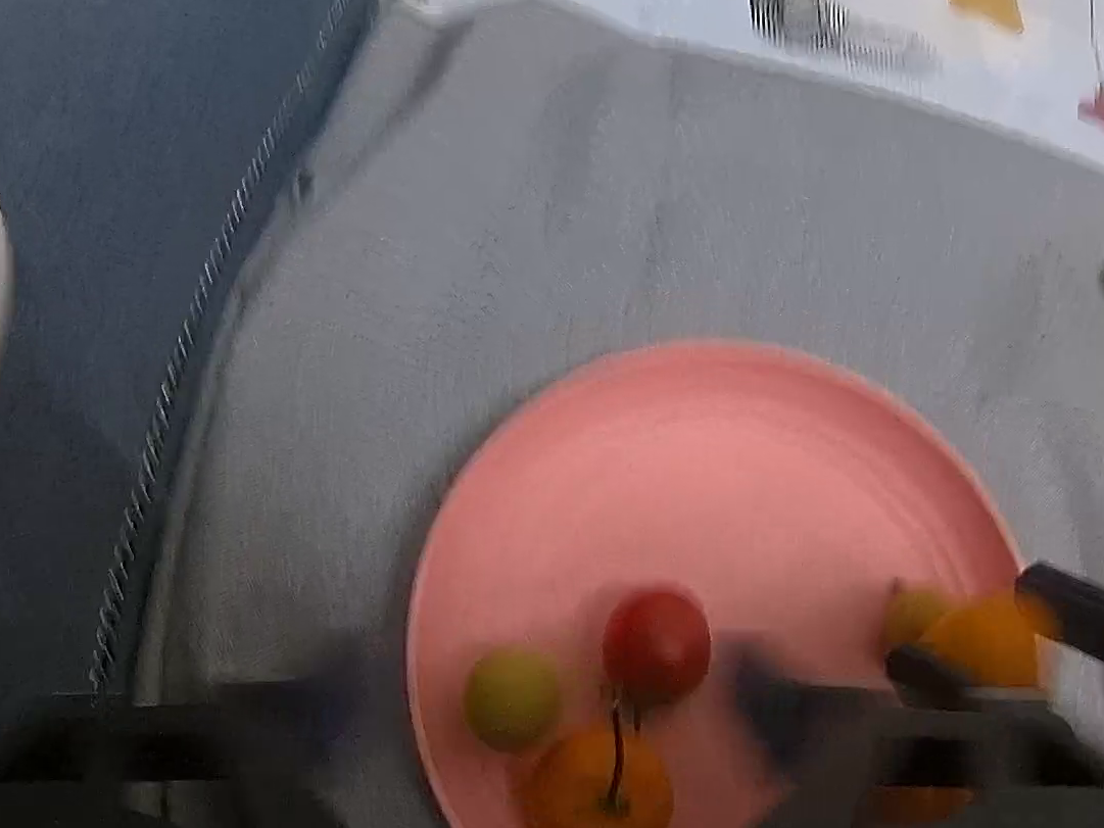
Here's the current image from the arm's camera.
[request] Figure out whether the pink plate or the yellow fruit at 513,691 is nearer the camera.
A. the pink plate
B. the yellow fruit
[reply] B
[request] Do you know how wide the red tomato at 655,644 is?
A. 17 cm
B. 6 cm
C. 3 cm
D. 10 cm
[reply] C
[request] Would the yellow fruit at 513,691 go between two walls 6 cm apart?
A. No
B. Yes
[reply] B
